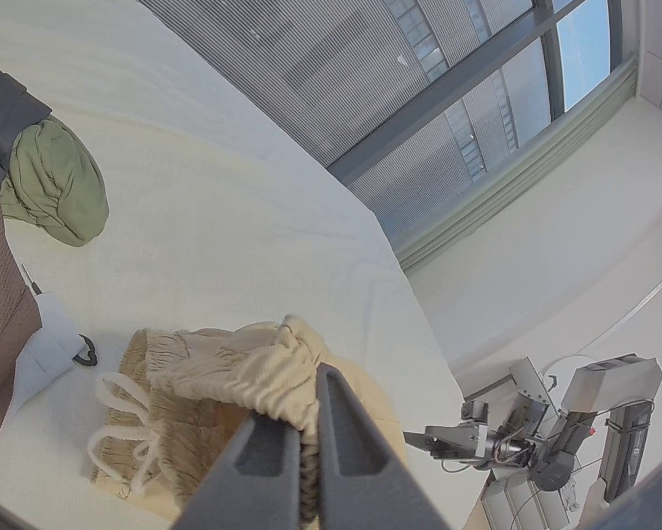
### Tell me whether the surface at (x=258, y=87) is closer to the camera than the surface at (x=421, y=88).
yep

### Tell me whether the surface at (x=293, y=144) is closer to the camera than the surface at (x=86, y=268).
nope

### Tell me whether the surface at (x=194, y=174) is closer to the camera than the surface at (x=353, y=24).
yep

